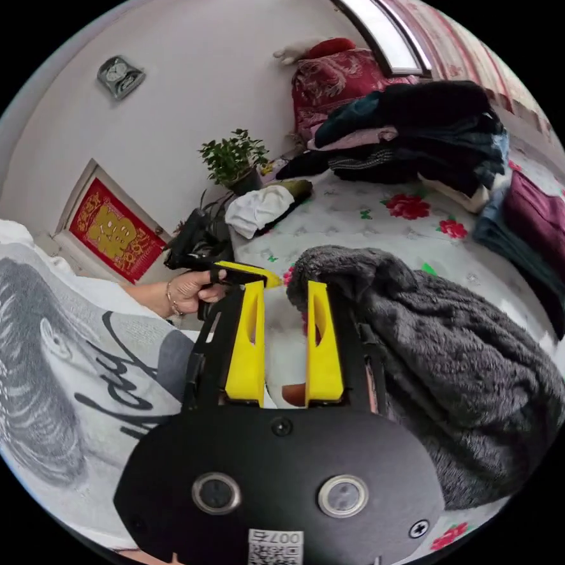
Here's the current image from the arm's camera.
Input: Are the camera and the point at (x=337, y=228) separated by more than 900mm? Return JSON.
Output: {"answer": false}
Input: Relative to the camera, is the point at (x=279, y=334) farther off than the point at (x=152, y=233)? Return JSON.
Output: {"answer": false}
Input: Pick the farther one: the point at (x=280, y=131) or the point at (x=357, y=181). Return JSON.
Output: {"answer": "point at (x=280, y=131)"}
